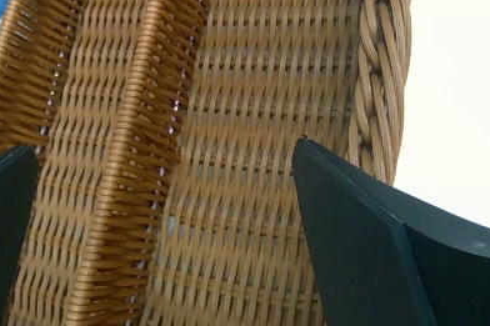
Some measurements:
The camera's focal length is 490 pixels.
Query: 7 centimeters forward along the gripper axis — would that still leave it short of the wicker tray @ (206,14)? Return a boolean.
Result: true
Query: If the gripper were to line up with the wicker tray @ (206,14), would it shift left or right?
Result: That's right.
